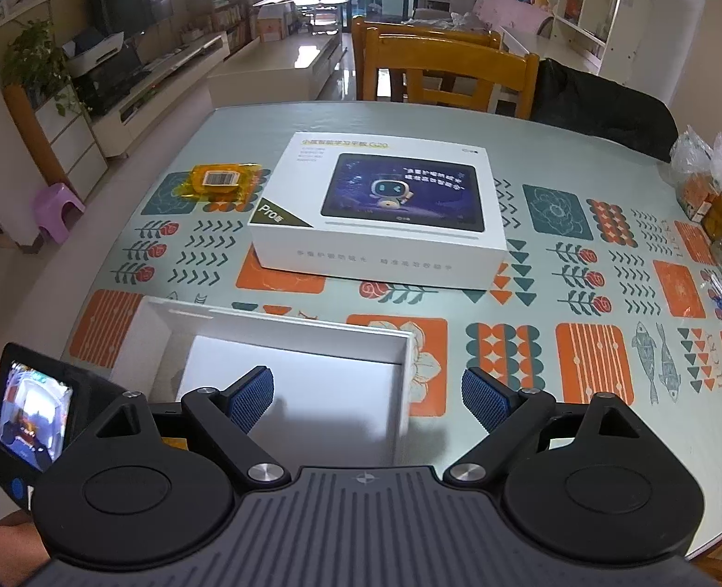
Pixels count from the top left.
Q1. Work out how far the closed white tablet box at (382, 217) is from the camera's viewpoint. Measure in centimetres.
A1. 32.1 centimetres.

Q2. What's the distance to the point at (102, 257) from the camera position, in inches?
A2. 55.2 inches.

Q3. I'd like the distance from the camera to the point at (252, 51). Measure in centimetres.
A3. 200.1 centimetres.

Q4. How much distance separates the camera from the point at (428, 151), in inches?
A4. 15.1 inches.

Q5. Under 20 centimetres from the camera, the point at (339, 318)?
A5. No.

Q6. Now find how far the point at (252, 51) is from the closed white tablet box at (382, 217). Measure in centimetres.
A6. 254.4 centimetres.

